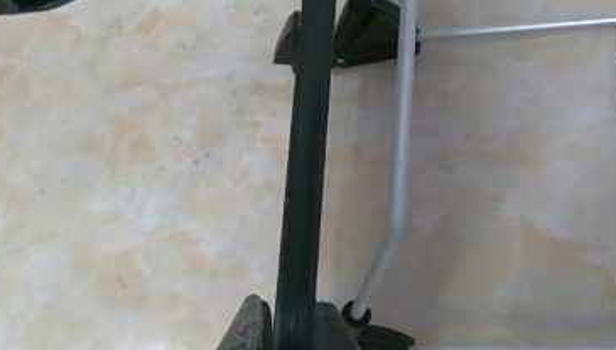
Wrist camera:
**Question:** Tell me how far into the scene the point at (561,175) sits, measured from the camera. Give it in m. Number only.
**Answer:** 0.315

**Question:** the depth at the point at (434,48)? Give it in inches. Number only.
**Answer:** 14.4

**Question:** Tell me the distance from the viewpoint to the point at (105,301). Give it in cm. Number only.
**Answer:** 38.4

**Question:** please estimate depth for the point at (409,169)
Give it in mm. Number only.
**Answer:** 344

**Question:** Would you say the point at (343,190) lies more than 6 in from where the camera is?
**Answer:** Yep

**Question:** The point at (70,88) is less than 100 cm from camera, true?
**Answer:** Yep

